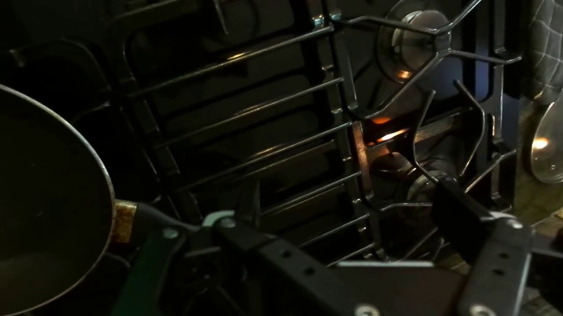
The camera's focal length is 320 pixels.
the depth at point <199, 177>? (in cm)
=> 34.1 cm
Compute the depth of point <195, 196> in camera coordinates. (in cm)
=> 35.0 cm
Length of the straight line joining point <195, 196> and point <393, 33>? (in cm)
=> 29.2 cm
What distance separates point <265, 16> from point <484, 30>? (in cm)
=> 27.8 cm
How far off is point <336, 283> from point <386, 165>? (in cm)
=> 37.5 cm
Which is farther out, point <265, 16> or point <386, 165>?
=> Point <386, 165>
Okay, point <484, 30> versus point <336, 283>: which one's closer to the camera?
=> Point <336, 283>
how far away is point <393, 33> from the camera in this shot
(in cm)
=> 37.3 cm
